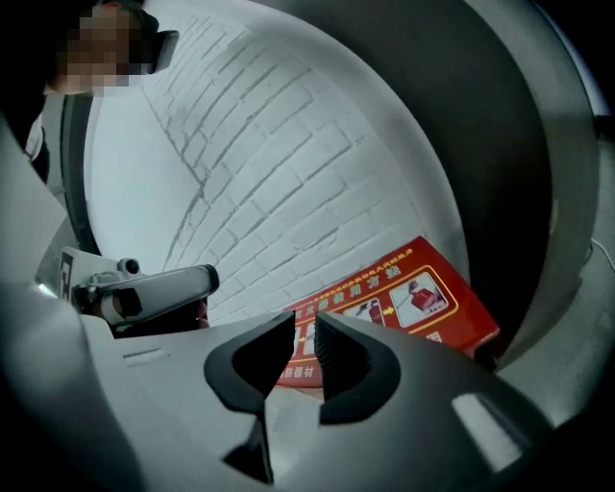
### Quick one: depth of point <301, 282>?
approximately 40.3 centimetres

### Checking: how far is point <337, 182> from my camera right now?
approximately 28.0 centimetres

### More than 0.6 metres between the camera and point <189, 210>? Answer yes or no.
no

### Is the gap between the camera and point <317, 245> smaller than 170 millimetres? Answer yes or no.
no

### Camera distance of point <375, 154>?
approximately 24.1 centimetres

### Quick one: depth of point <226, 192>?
approximately 33.0 centimetres

